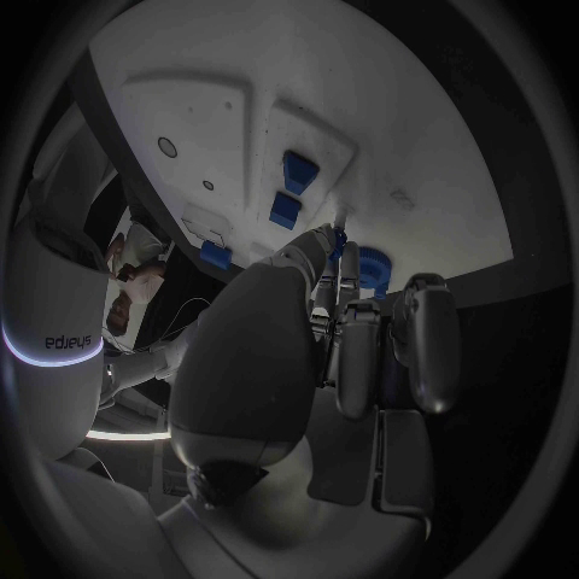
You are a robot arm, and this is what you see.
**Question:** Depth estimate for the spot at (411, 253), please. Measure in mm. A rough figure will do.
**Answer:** It's 140 mm away.

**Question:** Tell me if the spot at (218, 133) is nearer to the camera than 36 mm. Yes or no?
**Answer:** no

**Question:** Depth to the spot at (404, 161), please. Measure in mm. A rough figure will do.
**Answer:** Roughly 74 mm.

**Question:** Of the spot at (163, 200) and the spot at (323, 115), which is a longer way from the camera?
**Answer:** The more distant is the spot at (163, 200).

